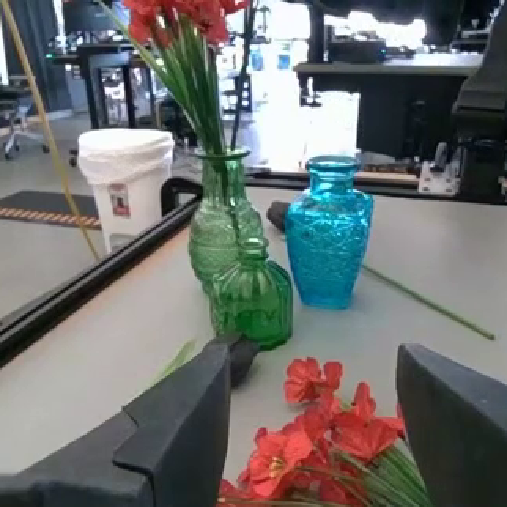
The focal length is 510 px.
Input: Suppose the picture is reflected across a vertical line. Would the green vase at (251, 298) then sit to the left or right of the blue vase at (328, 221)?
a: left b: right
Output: b
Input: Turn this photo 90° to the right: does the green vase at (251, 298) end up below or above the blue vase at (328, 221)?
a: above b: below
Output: a
